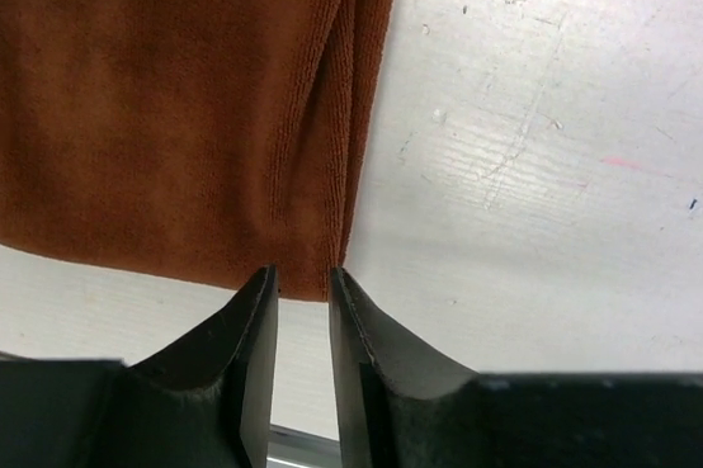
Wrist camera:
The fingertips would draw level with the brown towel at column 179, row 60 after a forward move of 74 millimetres.
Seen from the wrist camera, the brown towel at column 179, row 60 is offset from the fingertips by 44 millimetres to the left.
